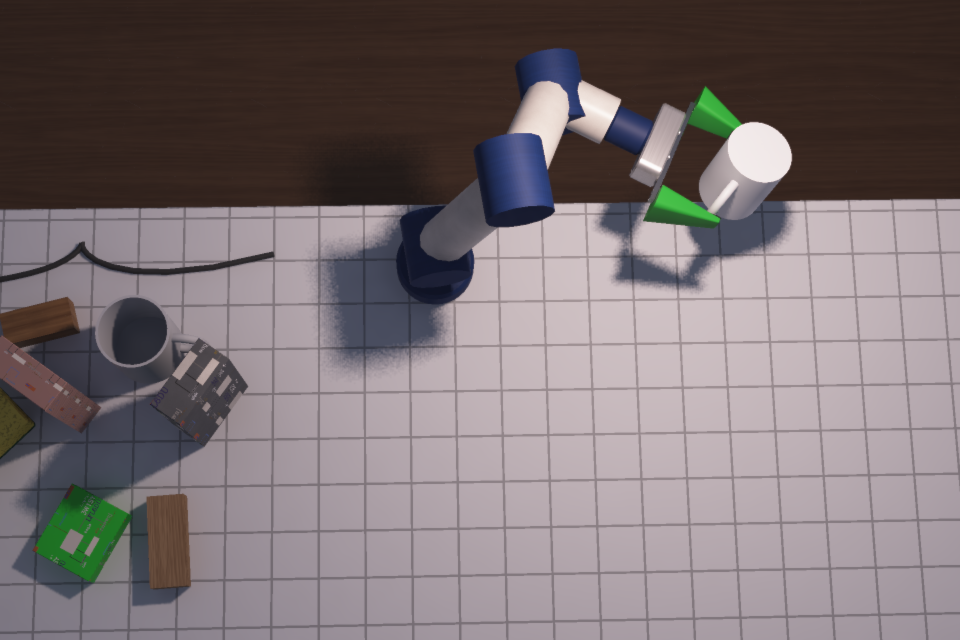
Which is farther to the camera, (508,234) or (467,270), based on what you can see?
(508,234)

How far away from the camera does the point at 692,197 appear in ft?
8.35

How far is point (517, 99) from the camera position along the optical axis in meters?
2.57

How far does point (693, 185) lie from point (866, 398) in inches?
32.46

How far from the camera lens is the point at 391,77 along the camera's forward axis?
2.57 metres

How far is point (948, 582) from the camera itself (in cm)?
175.2

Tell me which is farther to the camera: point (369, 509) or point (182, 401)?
point (369, 509)

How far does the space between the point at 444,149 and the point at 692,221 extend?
0.97m

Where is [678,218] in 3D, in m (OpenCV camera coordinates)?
(0.211, -0.108, 1.631)

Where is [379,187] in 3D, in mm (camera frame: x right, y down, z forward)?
(-166, -219, 2531)

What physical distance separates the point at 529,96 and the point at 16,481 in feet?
2.39

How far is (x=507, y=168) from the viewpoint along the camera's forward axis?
58.45 inches

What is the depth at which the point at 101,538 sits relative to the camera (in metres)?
1.70

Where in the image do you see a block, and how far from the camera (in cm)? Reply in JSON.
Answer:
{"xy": [40, 322], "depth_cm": 175.2}

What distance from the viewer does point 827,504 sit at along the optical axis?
1.77m

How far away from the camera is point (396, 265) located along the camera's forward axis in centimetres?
177.8

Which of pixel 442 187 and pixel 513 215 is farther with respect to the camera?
pixel 442 187

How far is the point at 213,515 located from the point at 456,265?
1.312 ft
